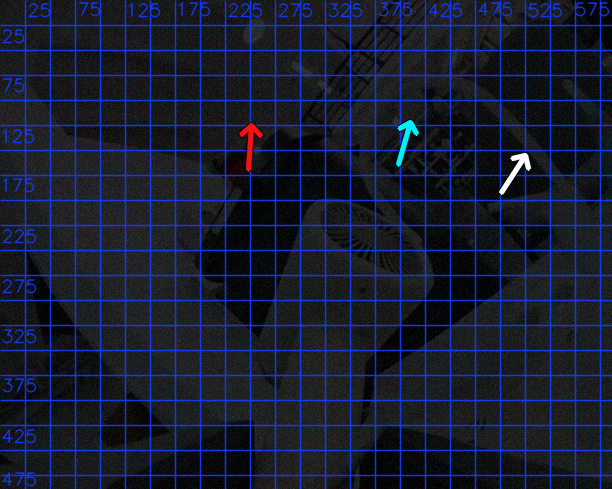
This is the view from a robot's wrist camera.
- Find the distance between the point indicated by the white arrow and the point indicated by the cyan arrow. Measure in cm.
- 573.8cm
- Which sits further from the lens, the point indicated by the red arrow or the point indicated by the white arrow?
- The point indicated by the red arrow
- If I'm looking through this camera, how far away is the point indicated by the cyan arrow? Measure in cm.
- 534.9cm
